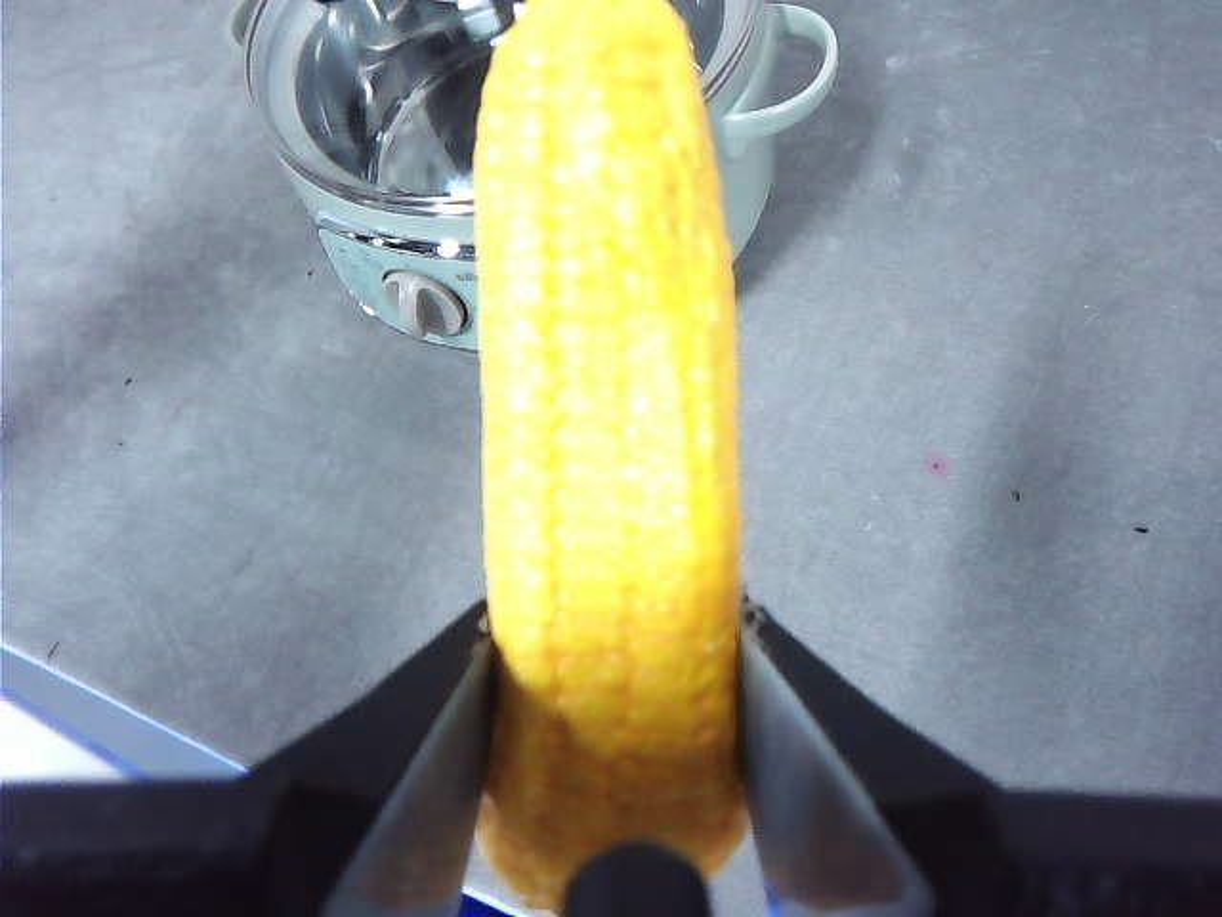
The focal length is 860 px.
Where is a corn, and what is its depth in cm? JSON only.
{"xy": [608, 381], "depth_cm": 10.6}
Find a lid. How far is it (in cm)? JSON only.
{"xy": [367, 86], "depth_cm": 46.3}
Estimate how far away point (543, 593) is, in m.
0.108
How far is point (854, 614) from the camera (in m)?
0.387
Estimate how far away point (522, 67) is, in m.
0.109
